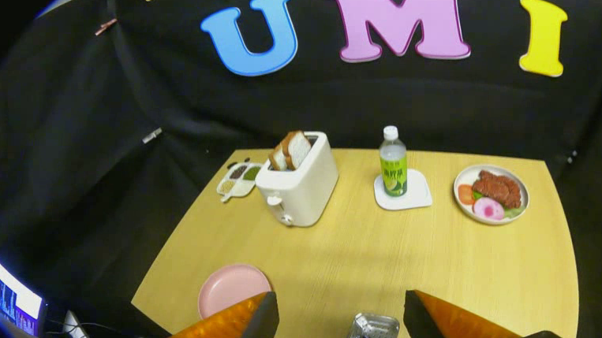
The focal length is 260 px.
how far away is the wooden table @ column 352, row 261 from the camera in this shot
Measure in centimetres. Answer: 51.0
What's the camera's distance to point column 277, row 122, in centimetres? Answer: 93.0
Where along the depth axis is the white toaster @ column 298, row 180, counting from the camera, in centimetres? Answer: 55.1
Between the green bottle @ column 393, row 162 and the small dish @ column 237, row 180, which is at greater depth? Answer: small dish
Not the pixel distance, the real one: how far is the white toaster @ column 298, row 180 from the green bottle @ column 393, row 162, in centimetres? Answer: 20.7
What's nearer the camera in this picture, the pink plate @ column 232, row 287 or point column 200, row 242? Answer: pink plate @ column 232, row 287
